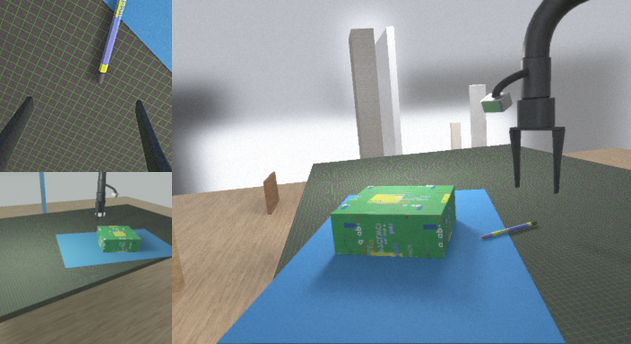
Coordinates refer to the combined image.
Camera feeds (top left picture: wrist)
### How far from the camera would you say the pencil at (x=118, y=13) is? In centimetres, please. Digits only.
22.1

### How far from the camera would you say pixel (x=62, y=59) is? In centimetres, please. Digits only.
25.6

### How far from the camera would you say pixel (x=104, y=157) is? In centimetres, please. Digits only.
30.9

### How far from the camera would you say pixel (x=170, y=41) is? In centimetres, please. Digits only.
23.5

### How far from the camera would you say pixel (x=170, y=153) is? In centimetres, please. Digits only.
29.8

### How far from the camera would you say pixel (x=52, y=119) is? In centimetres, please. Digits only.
29.0

